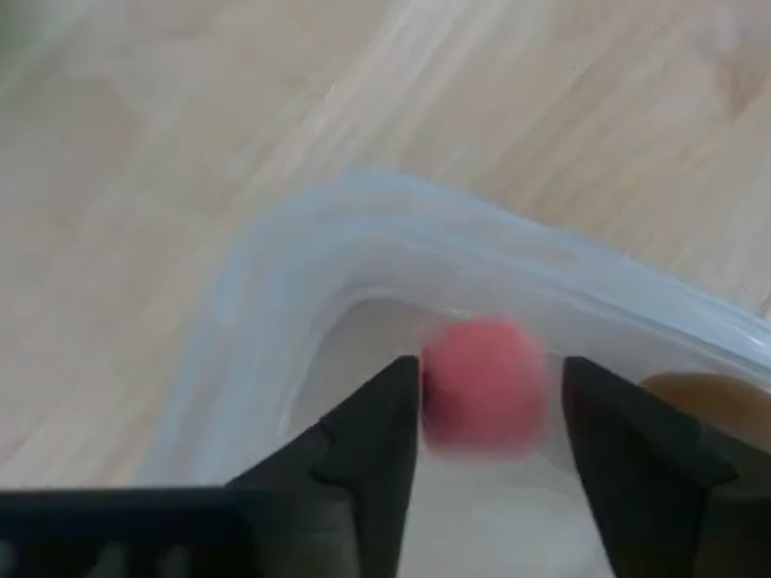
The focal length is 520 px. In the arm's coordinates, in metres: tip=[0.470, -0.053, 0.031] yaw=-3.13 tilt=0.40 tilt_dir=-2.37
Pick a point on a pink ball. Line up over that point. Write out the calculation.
Pink ball: pixel (482, 358)
Spot straight below the gripper: (496, 385)
Offset right in the image ≈ -0.004 m
Offset up in the image ≈ 0.007 m
Image right, in the arm's axes = (cos(yaw), sin(yaw)) = (cos(-3.13), sin(-3.13)) = (-1.000, -0.012)
Image up, in the arm's axes = (-sin(yaw), cos(yaw)) = (0.012, -1.000)
Move = offset right * image right + offset up * image up = -0.004 * (-1.000, -0.012) + 0.007 * (0.012, -1.000) = (0.004, -0.007) m
Target = tip + move = (0.470, -0.053) + (0.004, -0.007) = (0.474, -0.060) m
Length of the move = sqrt(0.004^2 + (-0.007)^2) = 0.008 m
Lined up before the move (within 0.02 m)? 0.008 < 0.02, so yes
